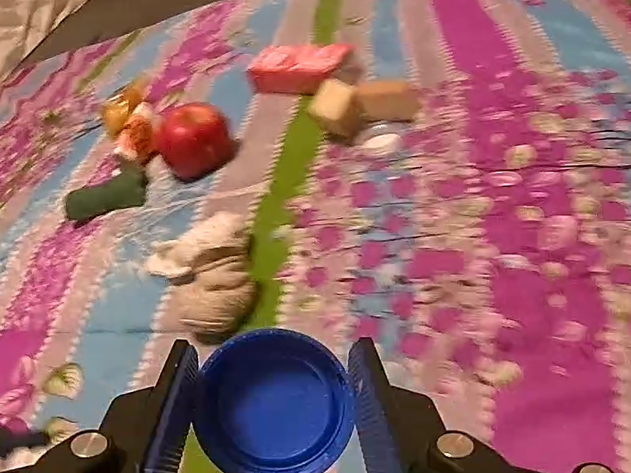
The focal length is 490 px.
<question>What's the minimum gripper opening that fits around the apple at 191,140? Roughly is fine.</question>
<answer>8cm</answer>
<question>Figure out whether the blue lid at 275,398 or the cloth at 579,304 is nearer the camera.</question>
<answer>The blue lid</answer>
